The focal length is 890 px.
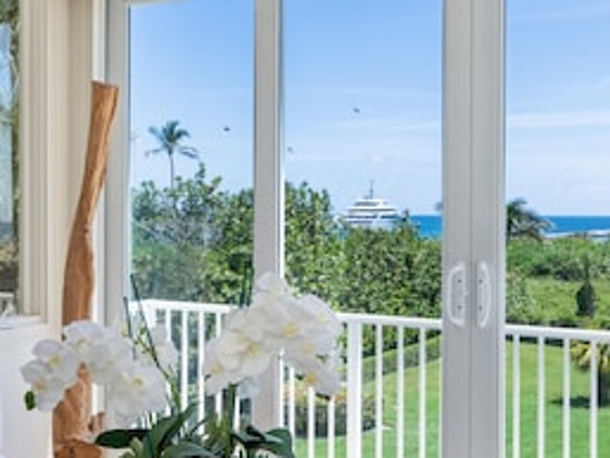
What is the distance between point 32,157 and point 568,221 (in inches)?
91.5

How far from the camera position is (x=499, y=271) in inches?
125

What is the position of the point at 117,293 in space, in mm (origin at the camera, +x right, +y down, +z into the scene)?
(-847, 289, 4035)

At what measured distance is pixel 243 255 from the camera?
3760 millimetres

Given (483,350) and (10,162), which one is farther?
(10,162)

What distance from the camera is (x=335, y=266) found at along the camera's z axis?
3.59 meters

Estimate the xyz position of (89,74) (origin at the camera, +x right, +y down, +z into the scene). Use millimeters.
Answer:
(-978, -699, 4048)

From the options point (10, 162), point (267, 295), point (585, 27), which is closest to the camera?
point (267, 295)

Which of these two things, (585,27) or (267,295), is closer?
(267,295)

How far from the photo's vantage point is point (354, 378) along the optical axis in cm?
387

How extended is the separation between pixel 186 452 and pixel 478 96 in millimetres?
1877

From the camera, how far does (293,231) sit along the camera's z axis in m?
3.63

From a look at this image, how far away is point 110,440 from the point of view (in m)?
1.89

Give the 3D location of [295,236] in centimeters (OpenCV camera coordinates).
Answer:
(-4, 3, 362)

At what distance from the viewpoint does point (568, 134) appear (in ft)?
10.2

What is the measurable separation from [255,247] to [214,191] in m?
0.35

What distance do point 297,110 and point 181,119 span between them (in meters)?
0.59

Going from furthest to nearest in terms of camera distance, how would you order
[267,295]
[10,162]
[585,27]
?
[10,162]
[585,27]
[267,295]

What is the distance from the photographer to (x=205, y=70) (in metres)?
3.85

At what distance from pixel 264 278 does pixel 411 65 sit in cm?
187

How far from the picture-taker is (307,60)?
3.58 meters

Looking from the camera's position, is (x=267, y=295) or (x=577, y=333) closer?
(x=267, y=295)

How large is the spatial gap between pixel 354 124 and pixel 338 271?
59 cm
